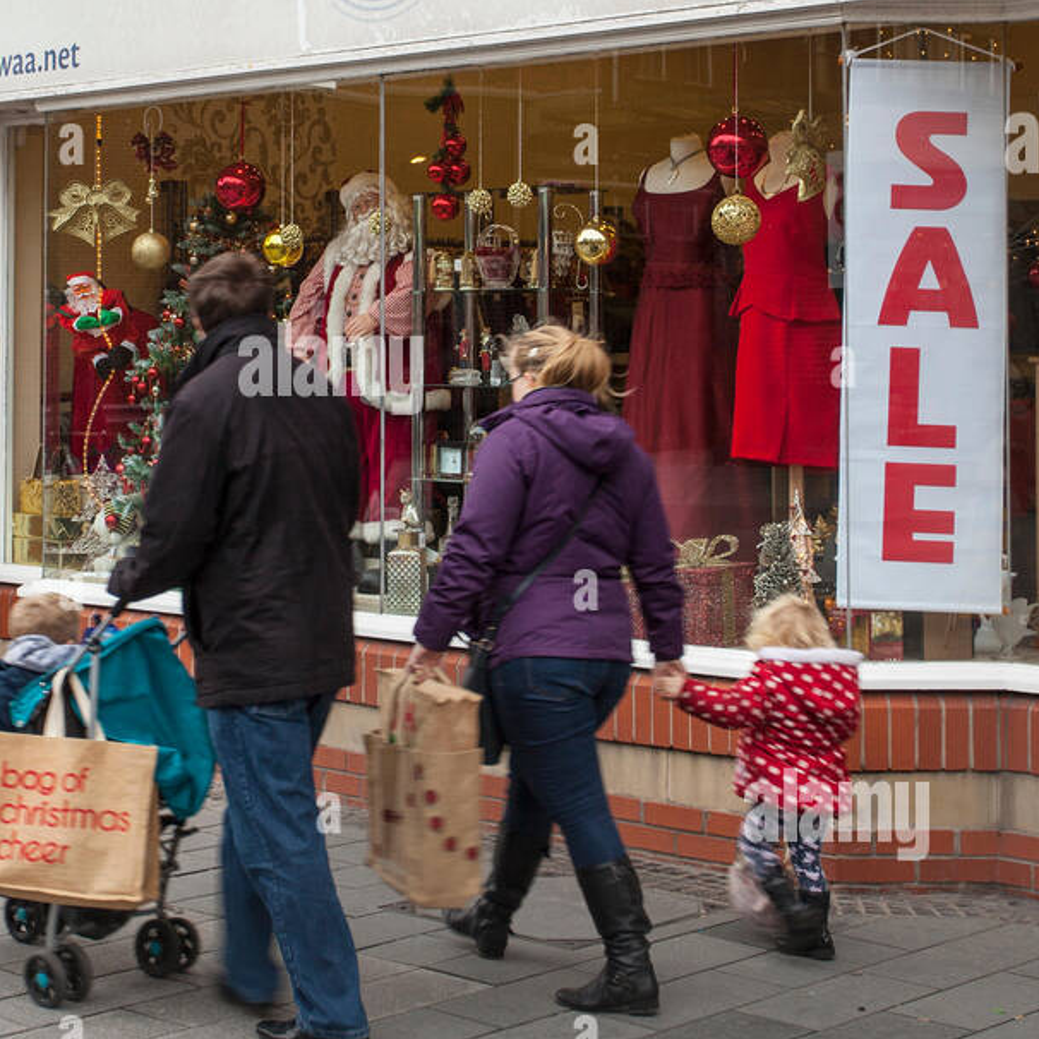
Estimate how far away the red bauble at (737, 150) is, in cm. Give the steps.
Edges: (736, 112), (736, 180)
Real span ≈ 25.0 cm
Span in the image = 180 − 112 = 68 px
Focal length ≈ 2200 px
Depth = focal length × real span ÷ span in the image = 2200 × 25.0 ÷ 68 = 808.8 cm
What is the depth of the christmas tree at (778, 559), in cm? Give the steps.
Edges: (770, 521), (778, 596)
Real span ≈ 27.4 cm
Span in the image = √((778 − 770)² + (596 − 521)²) = 75 px
Depth = focal length × real span ÷ span in the image = 2200 × 27.4 ÷ 75 = 803.7 cm
